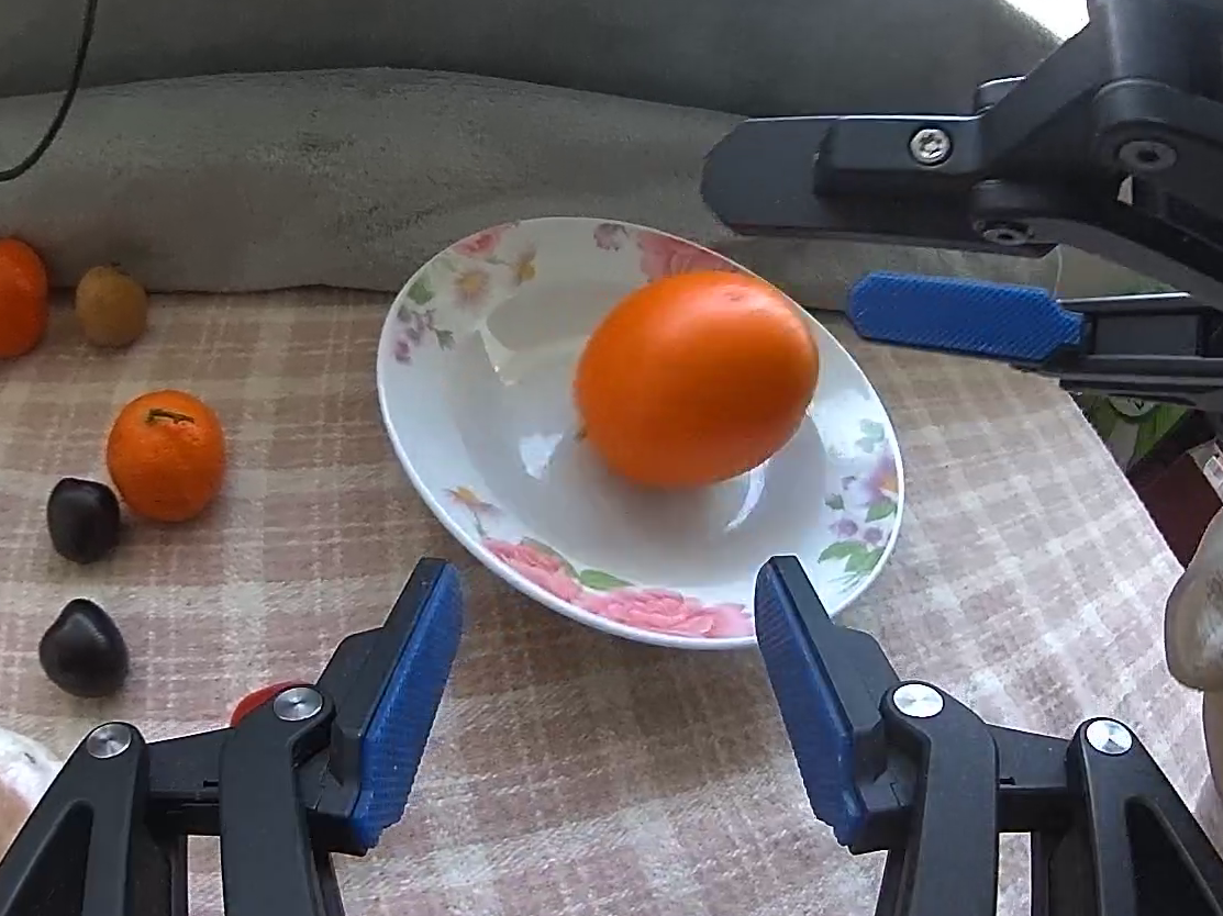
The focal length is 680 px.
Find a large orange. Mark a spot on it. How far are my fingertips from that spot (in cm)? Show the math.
Where the fingertips would meet: pixel (611, 574), depth ≈ 13.1 cm
Large orange: pixel (698, 377), depth ≈ 16.9 cm
Ahead = object depth - fingertip depth = 16.9 - 13.1 = 3.8 cm
Right of the fingertips ≈ 2.2 cm
Down from the fingertips ≈ -4.0 cm
Straight-line distance = √(ahead² + right² + down²) = √(3.8² + 2.2² + (-4.0)²) = 5.9 cm
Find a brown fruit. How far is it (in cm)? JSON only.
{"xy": [110, 305], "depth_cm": 18.3}
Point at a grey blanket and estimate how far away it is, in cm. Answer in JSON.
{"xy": [407, 31], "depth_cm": 22.8}
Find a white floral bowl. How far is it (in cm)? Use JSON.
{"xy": [451, 283], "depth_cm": 22.5}
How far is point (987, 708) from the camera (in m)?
0.199
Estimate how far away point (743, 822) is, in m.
0.156
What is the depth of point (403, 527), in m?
0.191
